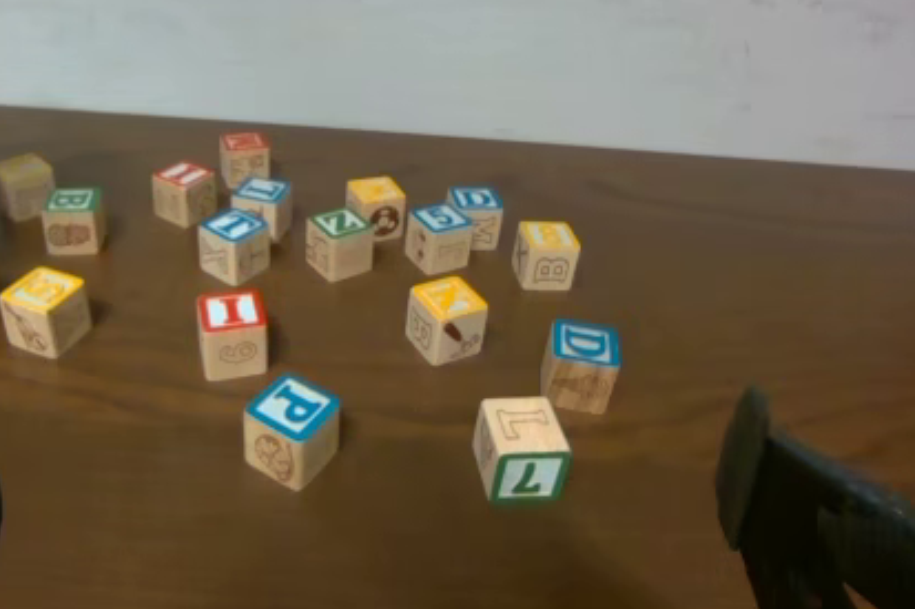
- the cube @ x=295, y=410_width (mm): 41
